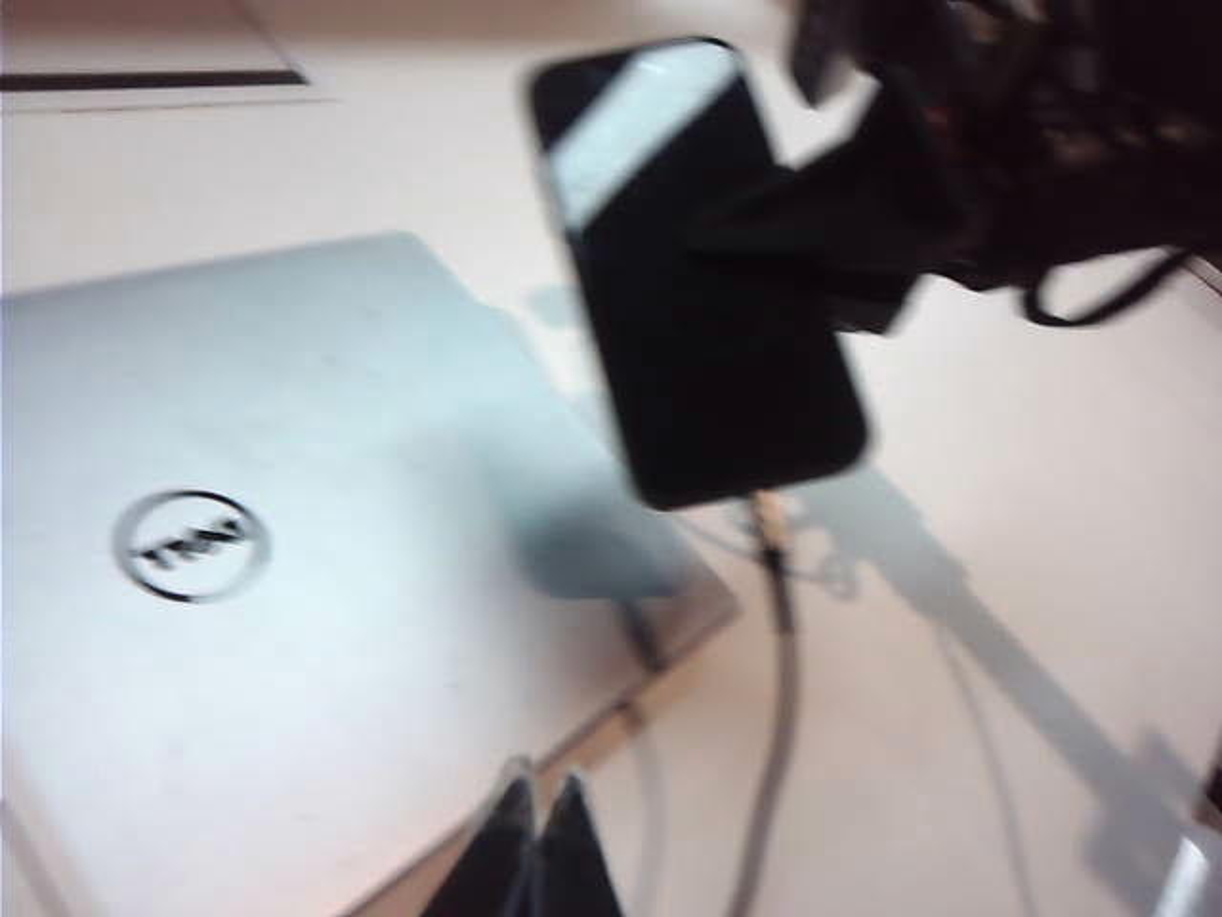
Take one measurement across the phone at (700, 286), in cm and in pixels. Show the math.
True size: about 15.5 cm
Edge pixels: (630, 50), (760, 488)
Size in the image = sqrt((760 - 630)^2 + (488 - 50)^2) = 457 px
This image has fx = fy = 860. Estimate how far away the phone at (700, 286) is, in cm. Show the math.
Distance = focal length * true size / size in the image = 860 * 15.5 / 457 = 29.2 cm
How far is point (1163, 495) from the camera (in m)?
0.59
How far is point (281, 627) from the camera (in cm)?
26.1
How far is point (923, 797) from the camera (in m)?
0.35
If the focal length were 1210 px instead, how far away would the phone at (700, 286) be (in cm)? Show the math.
Distance = focal length * true size / size in the image = 1210 * 15.5 / 457 = 41.0 cm
